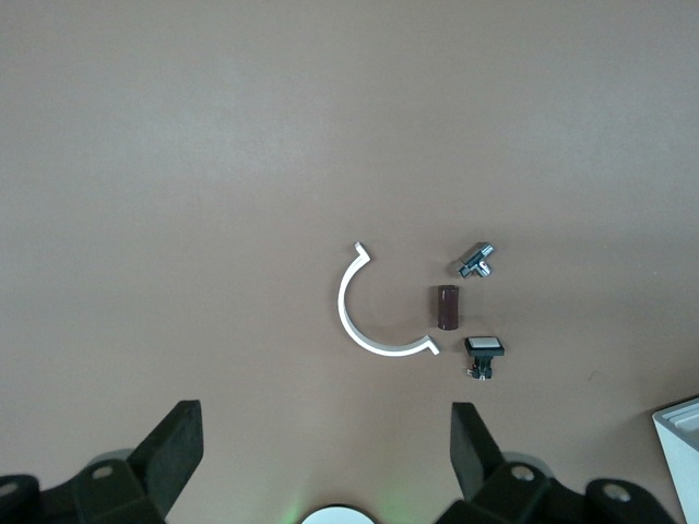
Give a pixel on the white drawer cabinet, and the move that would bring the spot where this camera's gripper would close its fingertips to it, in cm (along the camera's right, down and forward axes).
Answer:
[684, 438], offset (46.9, 17.5, 41.7)

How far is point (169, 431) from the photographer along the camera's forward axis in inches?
5.03

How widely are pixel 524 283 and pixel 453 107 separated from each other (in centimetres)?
27.2

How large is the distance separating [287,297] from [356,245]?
13.2 centimetres

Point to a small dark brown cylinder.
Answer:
(447, 307)

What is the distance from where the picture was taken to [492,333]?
2.094ft

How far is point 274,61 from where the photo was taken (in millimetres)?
571

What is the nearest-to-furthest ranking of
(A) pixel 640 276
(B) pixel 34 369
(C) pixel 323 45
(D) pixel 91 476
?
(D) pixel 91 476
(C) pixel 323 45
(A) pixel 640 276
(B) pixel 34 369

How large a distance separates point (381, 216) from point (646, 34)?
41.8 cm

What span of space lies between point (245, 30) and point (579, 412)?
747 mm

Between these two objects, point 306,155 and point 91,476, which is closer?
point 91,476

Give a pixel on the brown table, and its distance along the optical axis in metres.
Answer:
(197, 164), 0.602 metres

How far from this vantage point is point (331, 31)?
1.843ft

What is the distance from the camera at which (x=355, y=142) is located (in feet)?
1.934

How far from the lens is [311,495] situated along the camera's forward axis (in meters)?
0.705

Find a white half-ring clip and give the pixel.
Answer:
(355, 336)

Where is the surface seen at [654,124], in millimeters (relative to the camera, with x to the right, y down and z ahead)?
(412, -194, 573)

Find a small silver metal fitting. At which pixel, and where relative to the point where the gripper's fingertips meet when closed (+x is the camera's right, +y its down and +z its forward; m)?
(476,260), offset (0.186, -0.071, 0.436)

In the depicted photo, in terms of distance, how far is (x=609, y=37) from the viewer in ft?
1.813

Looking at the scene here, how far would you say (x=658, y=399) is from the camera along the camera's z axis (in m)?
0.651

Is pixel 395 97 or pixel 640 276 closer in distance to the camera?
pixel 395 97

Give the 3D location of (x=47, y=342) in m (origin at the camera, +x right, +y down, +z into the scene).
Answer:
(-0.484, 0.120, 0.664)
